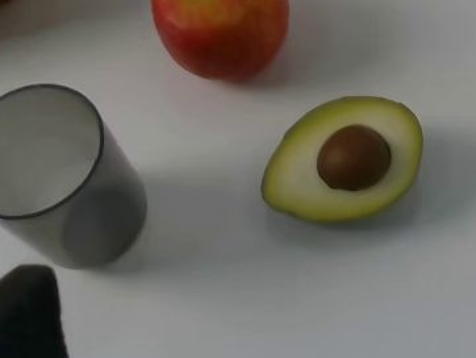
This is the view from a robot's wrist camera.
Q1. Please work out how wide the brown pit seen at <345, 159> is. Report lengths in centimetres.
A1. about 3.9 cm

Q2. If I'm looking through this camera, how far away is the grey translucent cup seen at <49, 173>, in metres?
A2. about 0.441 m

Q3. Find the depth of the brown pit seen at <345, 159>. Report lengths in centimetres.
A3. about 42.0 cm

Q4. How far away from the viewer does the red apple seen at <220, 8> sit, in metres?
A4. about 0.446 m

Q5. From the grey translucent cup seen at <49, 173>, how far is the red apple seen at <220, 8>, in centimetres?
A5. about 13.0 cm

